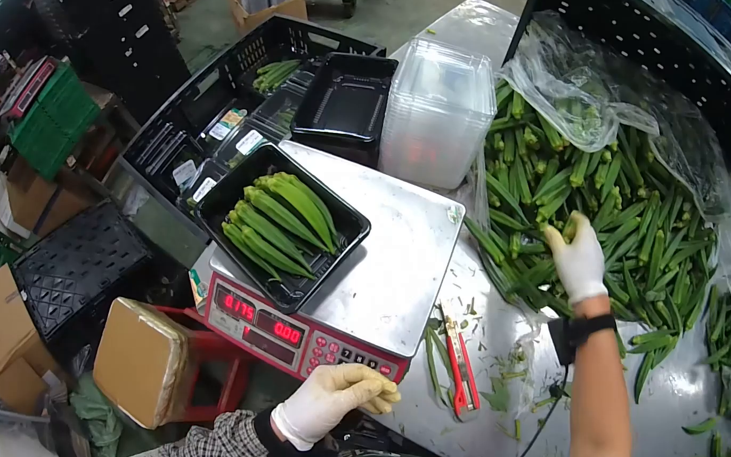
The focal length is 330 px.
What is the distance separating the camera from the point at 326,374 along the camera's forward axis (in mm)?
300

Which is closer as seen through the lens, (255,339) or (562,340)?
(562,340)

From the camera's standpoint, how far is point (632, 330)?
1.467ft

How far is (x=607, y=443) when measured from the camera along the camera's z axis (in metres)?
0.216

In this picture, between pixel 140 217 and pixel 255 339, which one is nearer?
pixel 255 339

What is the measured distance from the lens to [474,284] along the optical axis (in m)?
0.500

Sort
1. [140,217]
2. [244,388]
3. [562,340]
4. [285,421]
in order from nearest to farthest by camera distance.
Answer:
[285,421] < [562,340] < [244,388] < [140,217]

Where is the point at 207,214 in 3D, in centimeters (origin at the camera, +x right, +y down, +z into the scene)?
(-22.4, -2.1, 42.3)

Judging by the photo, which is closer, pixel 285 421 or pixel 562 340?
pixel 285 421

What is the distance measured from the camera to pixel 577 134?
39.4 cm

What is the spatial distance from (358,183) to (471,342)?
292 millimetres

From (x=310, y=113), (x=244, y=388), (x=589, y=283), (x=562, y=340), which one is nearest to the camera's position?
(x=589, y=283)

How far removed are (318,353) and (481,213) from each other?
1.073ft

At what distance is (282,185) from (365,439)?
0.398 m

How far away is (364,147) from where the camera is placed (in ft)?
1.629

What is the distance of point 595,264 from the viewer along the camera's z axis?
332 millimetres

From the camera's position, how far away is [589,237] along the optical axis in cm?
35.0

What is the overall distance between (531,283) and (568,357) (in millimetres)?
143

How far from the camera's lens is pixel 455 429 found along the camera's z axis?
409 millimetres

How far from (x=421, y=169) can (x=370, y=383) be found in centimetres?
36.9

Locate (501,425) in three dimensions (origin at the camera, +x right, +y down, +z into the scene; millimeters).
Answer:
(202, 304, 405)

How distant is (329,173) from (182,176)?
0.452 m

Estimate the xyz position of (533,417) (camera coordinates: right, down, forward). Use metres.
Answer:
(0.260, 0.301, 0.405)
